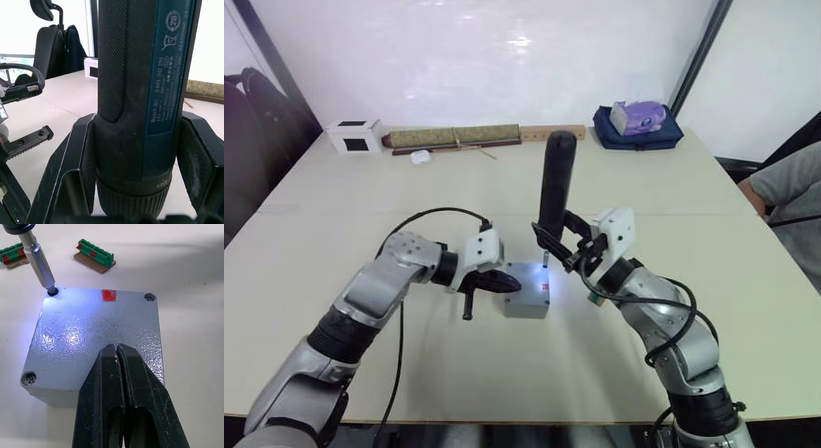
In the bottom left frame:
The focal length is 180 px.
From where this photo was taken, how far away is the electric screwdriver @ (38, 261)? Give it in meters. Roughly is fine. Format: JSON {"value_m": 0.09}
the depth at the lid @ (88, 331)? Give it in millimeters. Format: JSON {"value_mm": 106}
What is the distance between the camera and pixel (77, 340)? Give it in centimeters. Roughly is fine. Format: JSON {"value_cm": 10}
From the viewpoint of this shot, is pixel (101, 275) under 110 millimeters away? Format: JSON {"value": false}
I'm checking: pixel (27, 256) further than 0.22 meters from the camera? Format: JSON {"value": false}
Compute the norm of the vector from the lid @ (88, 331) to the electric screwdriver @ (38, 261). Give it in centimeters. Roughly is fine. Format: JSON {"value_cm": 5}
